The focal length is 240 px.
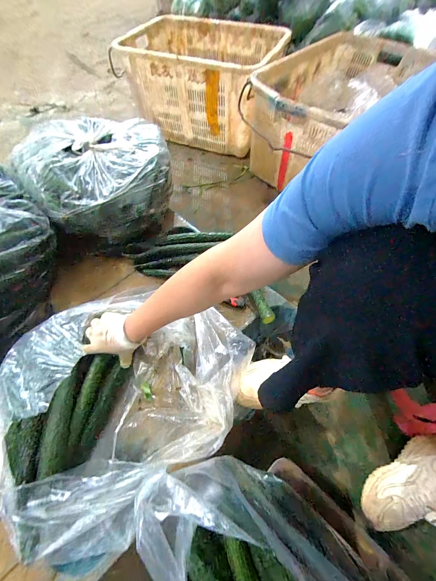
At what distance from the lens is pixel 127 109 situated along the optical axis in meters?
1.440

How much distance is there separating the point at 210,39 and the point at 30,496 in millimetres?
1691

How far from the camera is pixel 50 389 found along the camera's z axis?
1.486 feet

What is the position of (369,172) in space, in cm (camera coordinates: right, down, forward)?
(13.3, -10.3, 22.2)

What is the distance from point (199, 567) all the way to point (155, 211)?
0.762 m

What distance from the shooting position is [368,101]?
3.366ft

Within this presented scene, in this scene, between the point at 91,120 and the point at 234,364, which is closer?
the point at 234,364

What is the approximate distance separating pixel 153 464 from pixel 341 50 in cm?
162.2

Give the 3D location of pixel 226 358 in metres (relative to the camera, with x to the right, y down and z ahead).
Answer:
(0.016, 0.141, 0.496)

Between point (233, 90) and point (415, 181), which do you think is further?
point (233, 90)

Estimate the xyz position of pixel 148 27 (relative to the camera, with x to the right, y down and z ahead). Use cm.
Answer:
(-31.3, -116.2, 112.3)

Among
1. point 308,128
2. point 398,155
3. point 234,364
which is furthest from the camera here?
point 308,128

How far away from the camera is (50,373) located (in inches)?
18.43

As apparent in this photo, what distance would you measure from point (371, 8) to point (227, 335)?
2071 millimetres

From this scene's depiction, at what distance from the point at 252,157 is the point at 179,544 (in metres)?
1.158

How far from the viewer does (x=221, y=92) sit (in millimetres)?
991

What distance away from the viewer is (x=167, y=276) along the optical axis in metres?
0.704

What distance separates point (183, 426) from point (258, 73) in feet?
3.649

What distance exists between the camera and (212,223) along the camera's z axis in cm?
101.4

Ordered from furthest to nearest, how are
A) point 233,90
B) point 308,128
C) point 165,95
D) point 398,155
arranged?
point 165,95, point 233,90, point 308,128, point 398,155

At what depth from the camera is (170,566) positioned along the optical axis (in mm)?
259

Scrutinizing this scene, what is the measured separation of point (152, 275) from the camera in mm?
700
